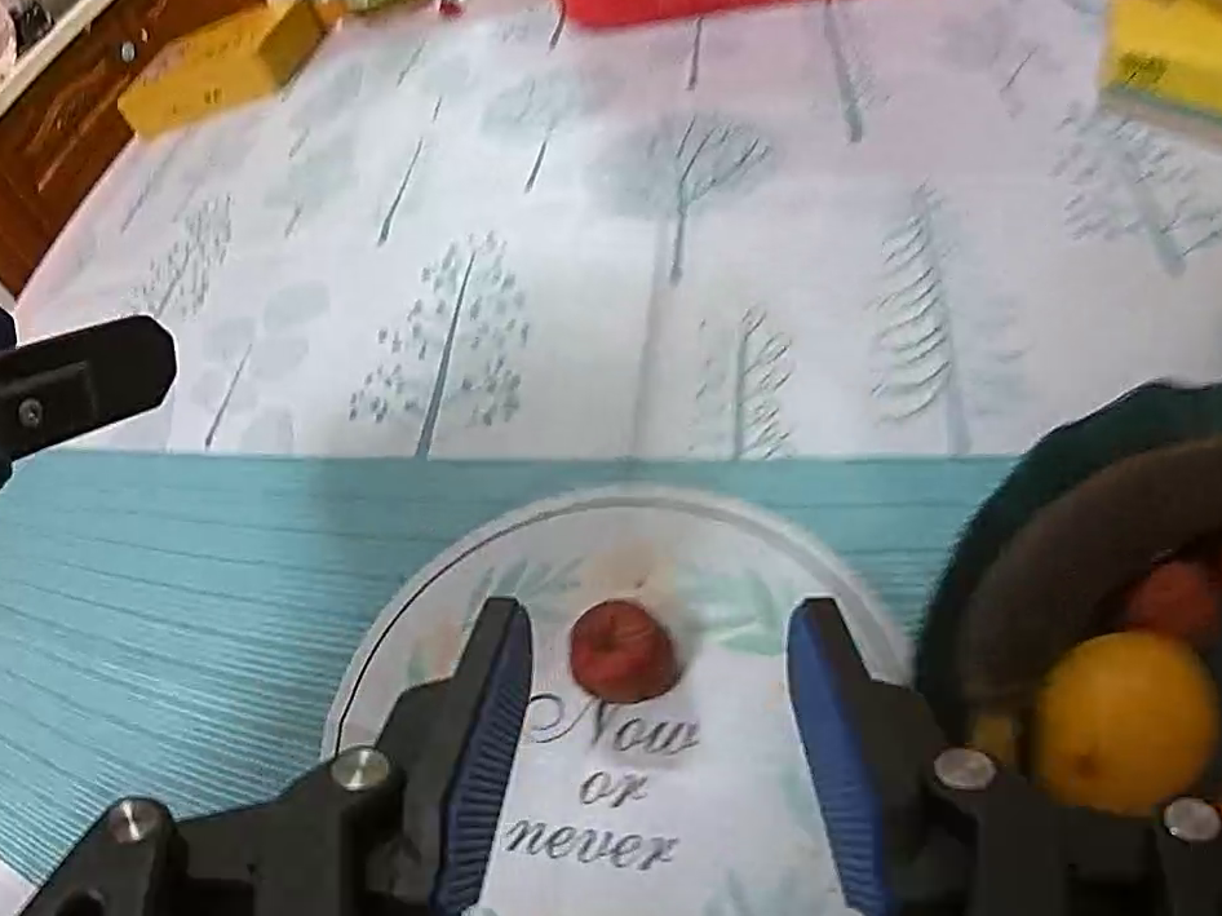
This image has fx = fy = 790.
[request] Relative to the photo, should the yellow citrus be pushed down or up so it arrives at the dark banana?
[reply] up
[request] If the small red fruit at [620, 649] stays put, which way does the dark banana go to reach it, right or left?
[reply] left
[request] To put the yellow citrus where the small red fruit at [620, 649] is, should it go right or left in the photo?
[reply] left
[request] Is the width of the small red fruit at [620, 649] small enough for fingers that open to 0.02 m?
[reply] Nope.
